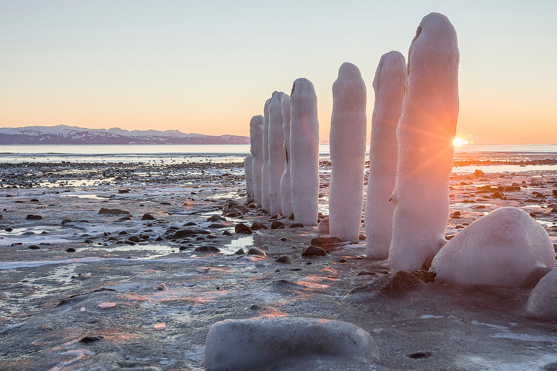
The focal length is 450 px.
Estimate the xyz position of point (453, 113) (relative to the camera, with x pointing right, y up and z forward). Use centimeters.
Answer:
(228, 94, 584)

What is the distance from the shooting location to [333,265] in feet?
22.8

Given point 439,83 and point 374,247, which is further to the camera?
point 374,247

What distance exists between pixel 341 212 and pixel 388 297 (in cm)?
401

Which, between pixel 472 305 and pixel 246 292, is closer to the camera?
pixel 472 305

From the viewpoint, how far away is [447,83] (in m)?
5.75

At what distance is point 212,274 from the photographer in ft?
21.0

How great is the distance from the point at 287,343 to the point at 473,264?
2701 mm

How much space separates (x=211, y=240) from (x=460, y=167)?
38.4 metres

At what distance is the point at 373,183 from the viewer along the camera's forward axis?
7.17 meters

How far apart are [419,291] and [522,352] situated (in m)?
1.57

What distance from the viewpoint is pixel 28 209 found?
14.4 metres

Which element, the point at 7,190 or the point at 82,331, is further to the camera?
the point at 7,190

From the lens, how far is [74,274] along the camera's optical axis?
652 centimetres

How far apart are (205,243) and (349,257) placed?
121 inches

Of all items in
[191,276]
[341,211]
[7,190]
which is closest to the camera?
[191,276]

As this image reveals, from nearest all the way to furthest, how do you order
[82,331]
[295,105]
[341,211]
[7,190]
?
[82,331], [341,211], [295,105], [7,190]

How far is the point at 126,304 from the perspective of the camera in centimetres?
486

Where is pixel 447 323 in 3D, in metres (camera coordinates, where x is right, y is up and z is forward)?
(1.53, -1.25, 4.05)

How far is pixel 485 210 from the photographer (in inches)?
522

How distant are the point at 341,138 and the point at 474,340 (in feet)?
17.9

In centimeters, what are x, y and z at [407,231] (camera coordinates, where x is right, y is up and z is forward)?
(169, -60, 587)

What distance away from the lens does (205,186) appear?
1016 inches
